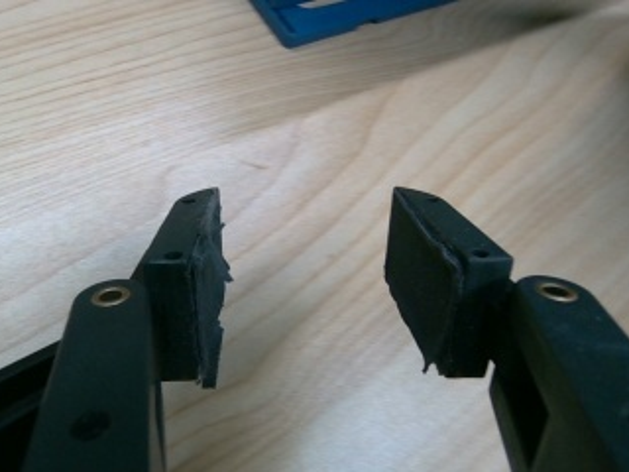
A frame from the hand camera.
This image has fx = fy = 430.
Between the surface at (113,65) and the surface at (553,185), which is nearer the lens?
surface at (113,65)

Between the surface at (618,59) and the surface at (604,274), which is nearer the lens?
surface at (604,274)

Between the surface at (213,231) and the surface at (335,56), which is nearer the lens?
surface at (213,231)

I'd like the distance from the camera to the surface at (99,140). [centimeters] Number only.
12.9

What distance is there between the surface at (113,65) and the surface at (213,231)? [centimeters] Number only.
8.6

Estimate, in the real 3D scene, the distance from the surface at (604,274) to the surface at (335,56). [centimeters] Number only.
13.9

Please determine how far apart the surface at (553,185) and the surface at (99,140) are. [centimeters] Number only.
18.0

